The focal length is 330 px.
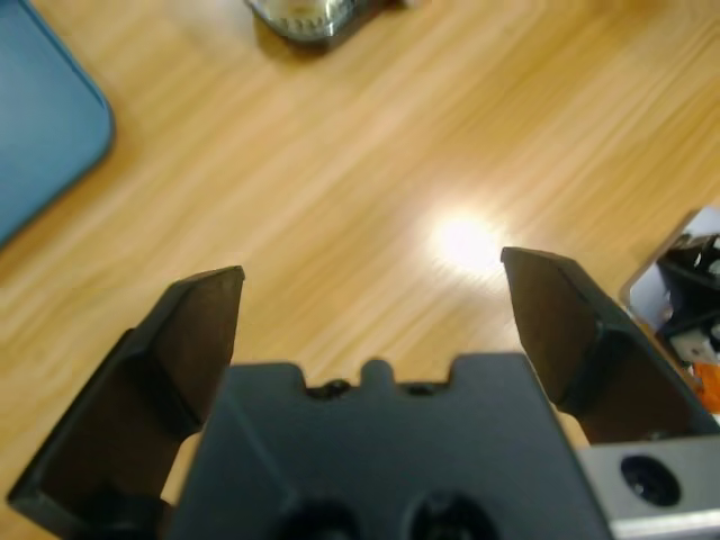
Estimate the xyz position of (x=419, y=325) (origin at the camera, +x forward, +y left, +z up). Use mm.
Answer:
(252, -39, -26)

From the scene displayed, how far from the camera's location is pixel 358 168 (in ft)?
0.822

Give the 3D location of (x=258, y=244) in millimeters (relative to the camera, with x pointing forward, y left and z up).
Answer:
(244, 80, 34)

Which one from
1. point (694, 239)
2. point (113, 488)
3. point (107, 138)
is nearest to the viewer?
point (113, 488)

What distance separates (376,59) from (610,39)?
0.198m

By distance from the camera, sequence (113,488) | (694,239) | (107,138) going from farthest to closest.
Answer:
(694,239) → (107,138) → (113,488)

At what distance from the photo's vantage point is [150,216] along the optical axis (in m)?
0.238

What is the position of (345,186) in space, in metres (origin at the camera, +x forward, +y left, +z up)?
(0.250, 0.016, 0.079)

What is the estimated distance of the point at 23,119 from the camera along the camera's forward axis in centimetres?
22.7

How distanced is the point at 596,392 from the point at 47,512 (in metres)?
0.109

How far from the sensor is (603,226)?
0.266 meters

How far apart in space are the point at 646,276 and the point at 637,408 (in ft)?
0.835

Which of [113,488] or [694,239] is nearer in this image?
[113,488]

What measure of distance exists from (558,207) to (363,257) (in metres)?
0.159

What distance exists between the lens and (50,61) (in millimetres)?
229

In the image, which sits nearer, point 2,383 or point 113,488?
point 113,488

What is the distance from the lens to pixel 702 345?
0.235 metres

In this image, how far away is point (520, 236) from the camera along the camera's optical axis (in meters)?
0.260

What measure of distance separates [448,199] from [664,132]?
0.197 meters

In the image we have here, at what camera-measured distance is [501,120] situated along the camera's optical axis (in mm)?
260

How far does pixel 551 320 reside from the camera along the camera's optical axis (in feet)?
0.300

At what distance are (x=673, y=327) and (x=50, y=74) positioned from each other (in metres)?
0.498
